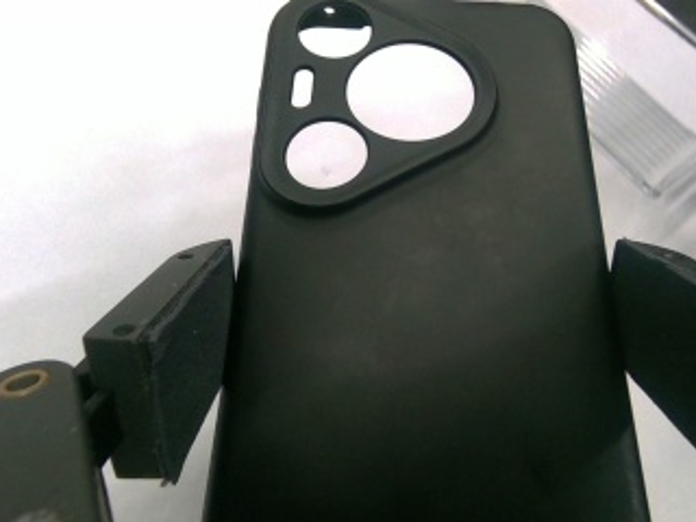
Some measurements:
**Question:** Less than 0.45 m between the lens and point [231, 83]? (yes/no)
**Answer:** yes

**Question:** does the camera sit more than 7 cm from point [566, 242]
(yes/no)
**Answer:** yes

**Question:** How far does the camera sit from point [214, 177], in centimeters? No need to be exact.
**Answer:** Estimated at 19 cm.

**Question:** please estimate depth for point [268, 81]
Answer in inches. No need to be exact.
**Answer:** Approximately 4 in.

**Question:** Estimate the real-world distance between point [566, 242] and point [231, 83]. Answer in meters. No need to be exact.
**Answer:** About 0.18 m apart.

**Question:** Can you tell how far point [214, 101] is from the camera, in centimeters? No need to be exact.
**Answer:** Point [214, 101] sits about 21 cm away.

